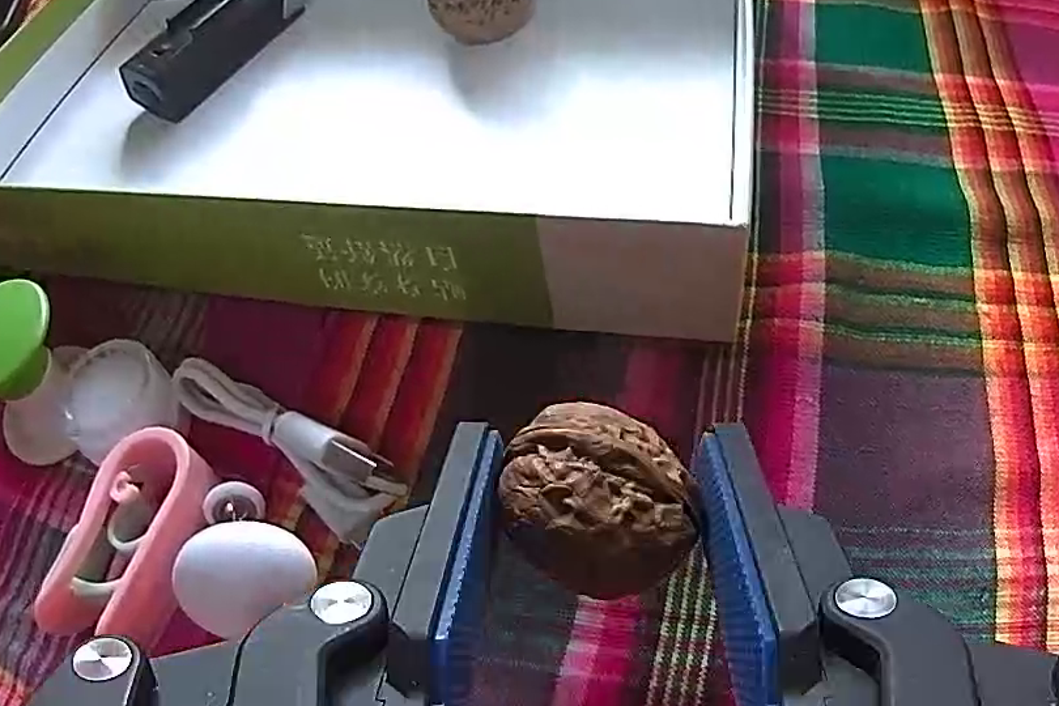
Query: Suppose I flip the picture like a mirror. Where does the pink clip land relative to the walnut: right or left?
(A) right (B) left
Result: (A) right
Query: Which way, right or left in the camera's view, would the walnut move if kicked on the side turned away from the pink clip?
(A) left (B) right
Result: (A) left
